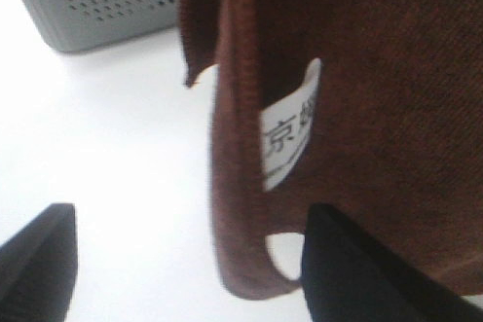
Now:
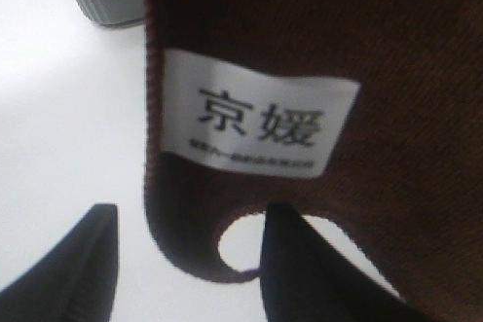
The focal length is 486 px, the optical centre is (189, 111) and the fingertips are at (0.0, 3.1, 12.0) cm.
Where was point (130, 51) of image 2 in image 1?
[90, 74]
